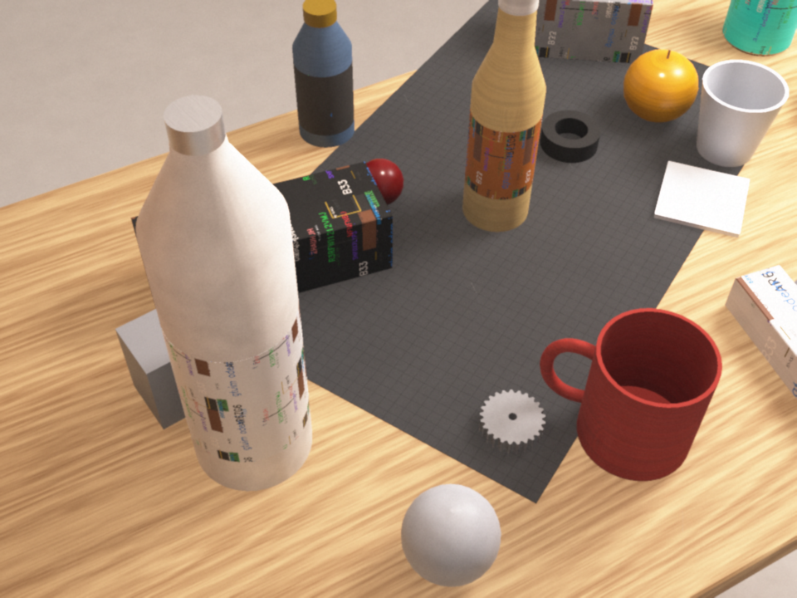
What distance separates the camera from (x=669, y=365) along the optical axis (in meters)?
0.750

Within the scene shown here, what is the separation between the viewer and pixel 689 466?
743 mm

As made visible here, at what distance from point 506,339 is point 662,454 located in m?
0.167

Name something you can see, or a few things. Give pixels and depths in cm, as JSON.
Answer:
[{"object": "bottle", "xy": [505, 123], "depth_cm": 80.4}, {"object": "tile", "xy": [702, 198], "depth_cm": 92.0}]

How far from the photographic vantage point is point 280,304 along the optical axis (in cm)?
59.8

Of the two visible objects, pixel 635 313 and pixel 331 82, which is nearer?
pixel 635 313

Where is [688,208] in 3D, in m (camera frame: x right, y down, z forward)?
(0.264, -0.083, 0.912)

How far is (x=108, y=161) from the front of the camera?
2.154 metres

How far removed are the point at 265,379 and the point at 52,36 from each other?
6.834ft

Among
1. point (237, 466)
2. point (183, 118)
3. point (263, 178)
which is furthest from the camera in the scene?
point (237, 466)

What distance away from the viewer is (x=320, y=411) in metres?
0.772

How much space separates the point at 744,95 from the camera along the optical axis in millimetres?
958

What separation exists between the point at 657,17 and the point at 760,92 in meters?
0.215

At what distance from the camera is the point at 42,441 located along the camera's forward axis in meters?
0.753

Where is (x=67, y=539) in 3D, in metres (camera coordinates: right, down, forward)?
(-0.231, 0.168, 0.701)

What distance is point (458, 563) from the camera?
2.091 feet

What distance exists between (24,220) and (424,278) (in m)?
0.366

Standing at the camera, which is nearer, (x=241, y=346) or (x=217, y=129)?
(x=217, y=129)
